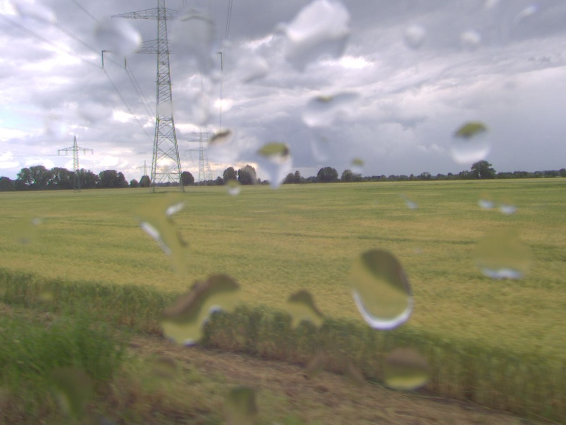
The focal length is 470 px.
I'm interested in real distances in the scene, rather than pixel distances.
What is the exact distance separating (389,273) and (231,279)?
3.69 metres

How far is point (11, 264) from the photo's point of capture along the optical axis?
12.3 m

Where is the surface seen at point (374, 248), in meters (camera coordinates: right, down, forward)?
(3.11, 1.17, 15.92)

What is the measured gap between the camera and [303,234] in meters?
21.2

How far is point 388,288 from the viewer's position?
937 centimetres

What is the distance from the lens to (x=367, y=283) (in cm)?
967

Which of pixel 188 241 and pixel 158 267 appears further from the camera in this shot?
pixel 188 241

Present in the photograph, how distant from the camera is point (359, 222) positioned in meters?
27.6

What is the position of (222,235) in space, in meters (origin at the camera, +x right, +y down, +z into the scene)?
(-2.74, 1.01, 21.17)

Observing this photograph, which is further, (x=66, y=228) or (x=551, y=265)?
(x=66, y=228)

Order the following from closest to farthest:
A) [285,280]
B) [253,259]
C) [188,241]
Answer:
[285,280]
[253,259]
[188,241]

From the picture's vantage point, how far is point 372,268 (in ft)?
38.3

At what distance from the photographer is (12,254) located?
14733mm

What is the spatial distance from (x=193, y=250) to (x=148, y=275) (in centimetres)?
424

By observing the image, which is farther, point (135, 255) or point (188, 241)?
point (188, 241)

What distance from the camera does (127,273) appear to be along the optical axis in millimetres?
11246

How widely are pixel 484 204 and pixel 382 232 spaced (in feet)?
92.5

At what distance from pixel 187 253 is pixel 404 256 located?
22.0 feet

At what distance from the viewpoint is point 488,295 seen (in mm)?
8524

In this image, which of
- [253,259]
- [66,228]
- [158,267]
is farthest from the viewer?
[66,228]

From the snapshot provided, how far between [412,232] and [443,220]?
8.01 meters

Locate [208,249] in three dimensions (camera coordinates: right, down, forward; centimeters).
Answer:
(-253, 121, 1598)

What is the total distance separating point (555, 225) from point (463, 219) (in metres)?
5.76
